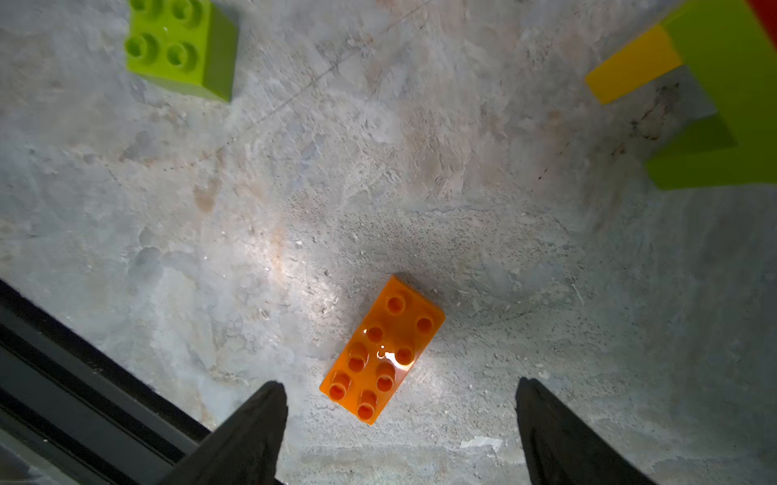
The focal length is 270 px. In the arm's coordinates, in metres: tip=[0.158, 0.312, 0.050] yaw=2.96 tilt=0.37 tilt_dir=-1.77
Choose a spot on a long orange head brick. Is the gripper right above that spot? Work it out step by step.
Long orange head brick: pixel (403, 320)
Going straight down, the gripper lands at: (396, 348)
Offset right in the image ~ 0.003 m
Offset up in the image ~ 0.013 m
Image right, in the arm's axes = (cos(yaw), sin(yaw)) = (cos(2.96), sin(2.96)) = (-0.984, 0.181)
Image up, in the arm's axes = (-sin(yaw), cos(yaw)) = (-0.181, -0.984)
Move = offset right * image right + offset up * image up = 0.003 * (-0.984, 0.181) + 0.013 * (-0.181, -0.984) = (-0.005, -0.012) m
Target = tip + move = (0.158, 0.312) + (-0.005, -0.012) = (0.153, 0.300) m
Length of the move = sqrt((-0.005)**2 + (-0.012)**2) = 0.013 m
Lined up (within 0.02 m)? 0.013 < 0.02, so yes
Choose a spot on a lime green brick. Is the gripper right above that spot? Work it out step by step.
Lime green brick: pixel (182, 41)
Going straight down, the gripper lands at: (396, 348)
Offset right in the image ~ -0.088 m
Offset up in the image ~ 0.123 m
Image right, in the arm's axes = (cos(yaw), sin(yaw)) = (cos(2.96), sin(2.96)) = (-0.984, 0.181)
Image up, in the arm's axes = (-sin(yaw), cos(yaw)) = (-0.181, -0.984)
Move = offset right * image right + offset up * image up = -0.088 * (-0.984, 0.181) + 0.123 * (-0.181, -0.984) = (0.064, -0.137) m
Target = tip + move = (0.158, 0.312) + (0.064, -0.137) = (0.222, 0.175) m
Length of the move = sqrt(0.064**2 + (-0.137)**2) = 0.151 m
Lined up (within 0.02 m)? 0.151 >= 0.02, so no
